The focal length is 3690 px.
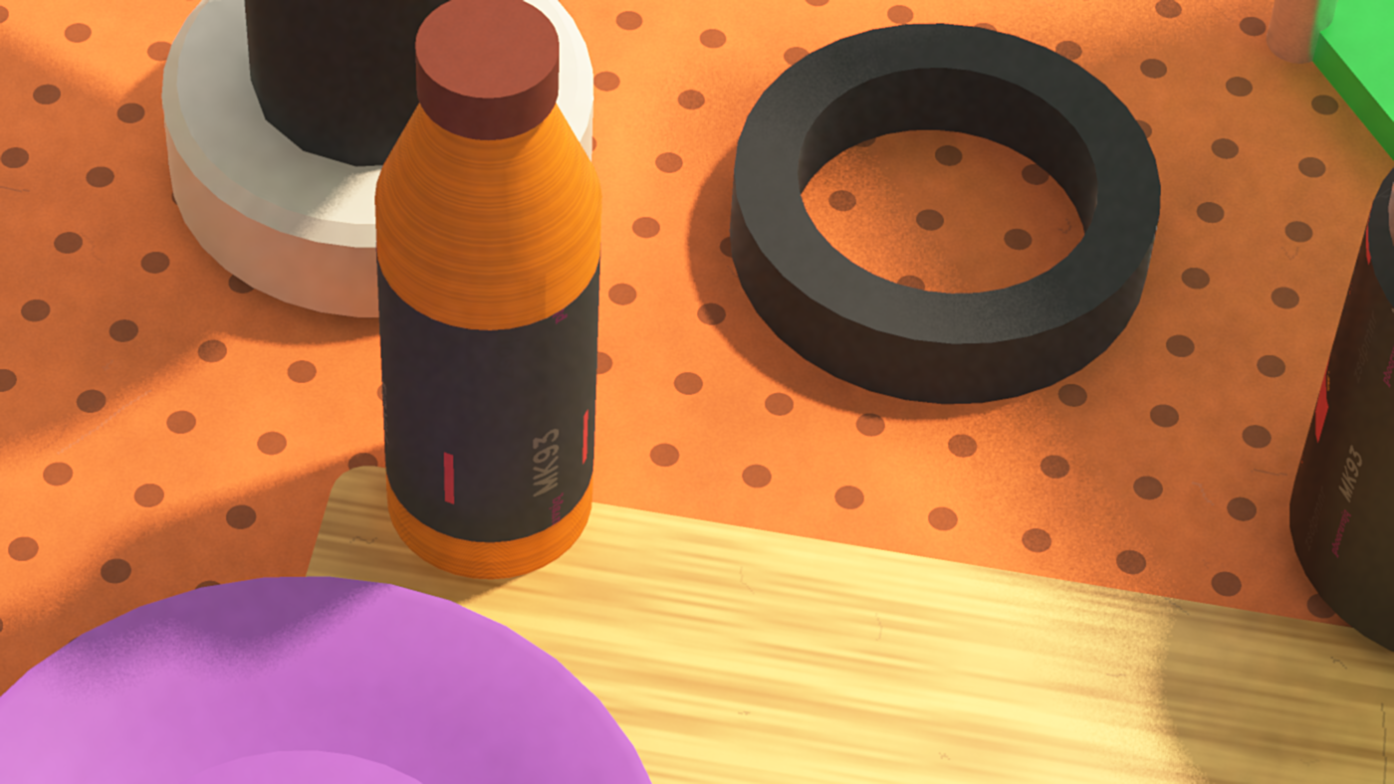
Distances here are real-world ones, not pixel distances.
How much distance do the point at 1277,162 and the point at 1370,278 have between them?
0.168 m

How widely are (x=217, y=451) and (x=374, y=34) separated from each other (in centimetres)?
11.0

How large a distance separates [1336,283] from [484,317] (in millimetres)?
256

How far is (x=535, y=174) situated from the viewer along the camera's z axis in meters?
0.782

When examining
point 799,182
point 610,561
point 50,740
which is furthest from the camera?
point 799,182

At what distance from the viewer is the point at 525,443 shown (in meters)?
0.838

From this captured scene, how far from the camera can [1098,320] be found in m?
0.913

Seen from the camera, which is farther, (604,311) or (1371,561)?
(604,311)

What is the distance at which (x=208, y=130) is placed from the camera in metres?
0.916

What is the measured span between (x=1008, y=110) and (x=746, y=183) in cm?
7.9

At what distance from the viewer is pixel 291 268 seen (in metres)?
0.911

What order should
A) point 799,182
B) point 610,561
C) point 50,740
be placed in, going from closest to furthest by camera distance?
point 50,740
point 610,561
point 799,182

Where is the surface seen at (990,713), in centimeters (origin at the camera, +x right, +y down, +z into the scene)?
(6.8, 7.5, 85.9)

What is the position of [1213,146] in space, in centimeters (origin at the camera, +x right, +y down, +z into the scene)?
(13.6, -6.5, 97.4)

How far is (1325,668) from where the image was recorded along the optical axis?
871mm

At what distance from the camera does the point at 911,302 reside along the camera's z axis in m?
0.905

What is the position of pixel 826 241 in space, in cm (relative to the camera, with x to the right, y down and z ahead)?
(3.2, -3.7, 91.6)

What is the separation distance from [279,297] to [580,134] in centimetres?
8.6

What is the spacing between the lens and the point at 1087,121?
0.945m

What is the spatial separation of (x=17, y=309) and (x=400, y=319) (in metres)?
0.151

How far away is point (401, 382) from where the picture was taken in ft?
2.730

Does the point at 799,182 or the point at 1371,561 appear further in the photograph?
the point at 799,182
